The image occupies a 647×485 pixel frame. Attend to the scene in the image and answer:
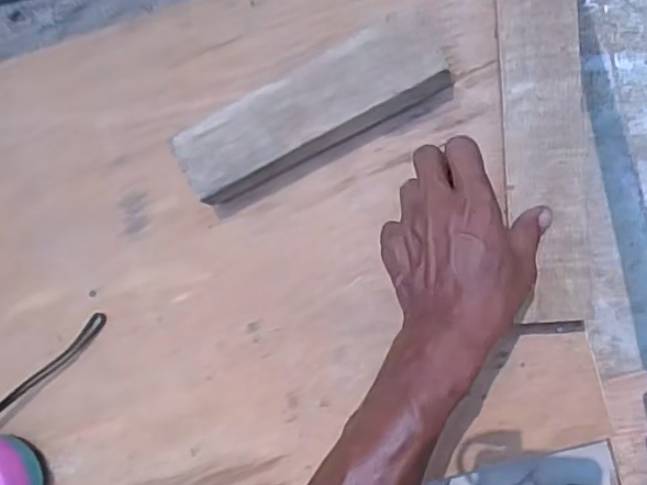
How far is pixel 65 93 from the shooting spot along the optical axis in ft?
1.88

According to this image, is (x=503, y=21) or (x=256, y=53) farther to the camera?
(x=256, y=53)

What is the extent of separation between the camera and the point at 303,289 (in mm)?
502

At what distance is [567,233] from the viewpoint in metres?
0.41

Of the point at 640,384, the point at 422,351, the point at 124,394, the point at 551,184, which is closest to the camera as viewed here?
the point at 422,351

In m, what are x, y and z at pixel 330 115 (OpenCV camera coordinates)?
(0.008, -0.089, 0.464)

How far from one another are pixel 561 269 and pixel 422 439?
0.531 ft

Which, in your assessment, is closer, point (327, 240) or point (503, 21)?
point (503, 21)

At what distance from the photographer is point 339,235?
1.616 ft

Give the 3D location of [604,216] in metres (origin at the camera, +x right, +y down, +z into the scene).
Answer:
(0.235, -0.022, 0.501)

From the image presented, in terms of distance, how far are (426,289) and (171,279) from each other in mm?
246

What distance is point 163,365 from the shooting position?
53.3cm

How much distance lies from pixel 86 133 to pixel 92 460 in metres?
0.26

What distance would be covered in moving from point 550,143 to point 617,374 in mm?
212

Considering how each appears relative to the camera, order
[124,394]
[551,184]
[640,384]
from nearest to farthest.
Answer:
[551,184] < [640,384] < [124,394]

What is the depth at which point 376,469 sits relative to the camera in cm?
32.7

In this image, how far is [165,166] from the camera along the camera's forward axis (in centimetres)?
53.4

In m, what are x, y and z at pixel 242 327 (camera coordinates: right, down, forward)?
(-0.058, 0.067, 0.517)

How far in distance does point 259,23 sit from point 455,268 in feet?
0.90

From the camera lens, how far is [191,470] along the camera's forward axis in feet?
1.73

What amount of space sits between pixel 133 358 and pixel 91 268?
7.9 cm

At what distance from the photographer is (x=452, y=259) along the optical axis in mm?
356

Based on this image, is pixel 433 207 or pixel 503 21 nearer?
pixel 433 207
